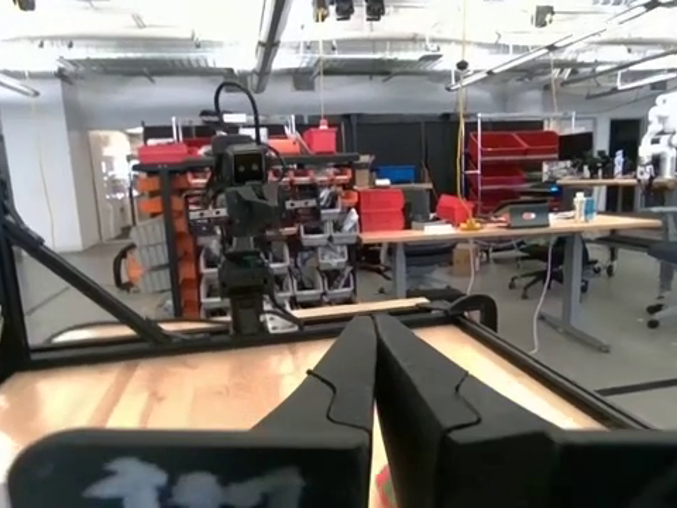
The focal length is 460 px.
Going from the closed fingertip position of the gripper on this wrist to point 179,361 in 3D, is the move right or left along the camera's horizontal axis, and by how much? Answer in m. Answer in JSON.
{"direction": "left", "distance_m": 0.257}

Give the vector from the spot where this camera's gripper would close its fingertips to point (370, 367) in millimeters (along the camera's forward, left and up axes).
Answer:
(-33, 3, 0)

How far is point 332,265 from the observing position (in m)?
2.525

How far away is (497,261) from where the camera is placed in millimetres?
5466

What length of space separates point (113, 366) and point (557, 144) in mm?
4837

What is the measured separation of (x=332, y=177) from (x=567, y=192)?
2.458m

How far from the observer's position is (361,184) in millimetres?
2987

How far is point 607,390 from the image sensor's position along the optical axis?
8.060ft

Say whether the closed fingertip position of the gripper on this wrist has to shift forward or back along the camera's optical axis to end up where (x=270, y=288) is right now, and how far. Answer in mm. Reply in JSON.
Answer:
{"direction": "forward", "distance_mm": 667}

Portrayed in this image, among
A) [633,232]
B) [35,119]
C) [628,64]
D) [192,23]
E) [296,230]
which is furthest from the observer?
[628,64]

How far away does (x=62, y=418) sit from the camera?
545 millimetres

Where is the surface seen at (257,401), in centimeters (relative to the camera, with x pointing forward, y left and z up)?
(57.6, 10.4, -18.8)

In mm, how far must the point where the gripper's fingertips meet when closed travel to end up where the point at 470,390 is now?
43

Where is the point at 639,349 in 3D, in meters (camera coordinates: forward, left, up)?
(2.993, -1.969, -0.624)

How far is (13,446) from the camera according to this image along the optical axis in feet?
1.596

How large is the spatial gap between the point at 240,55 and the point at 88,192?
7.867 feet

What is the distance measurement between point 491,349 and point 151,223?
2.648 metres

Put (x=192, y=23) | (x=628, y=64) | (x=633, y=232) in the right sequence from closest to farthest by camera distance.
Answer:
(x=633, y=232)
(x=192, y=23)
(x=628, y=64)

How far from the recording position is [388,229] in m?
2.852

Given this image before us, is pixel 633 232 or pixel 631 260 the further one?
pixel 631 260

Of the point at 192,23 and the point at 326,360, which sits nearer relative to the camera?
the point at 326,360

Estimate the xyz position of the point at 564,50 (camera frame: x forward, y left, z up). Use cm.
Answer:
(533.7, -263.6, 237.5)

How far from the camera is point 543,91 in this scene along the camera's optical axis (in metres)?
5.669

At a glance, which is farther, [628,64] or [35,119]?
[628,64]

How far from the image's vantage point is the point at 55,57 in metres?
4.923

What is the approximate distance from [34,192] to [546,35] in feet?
19.899

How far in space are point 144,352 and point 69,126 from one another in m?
5.496
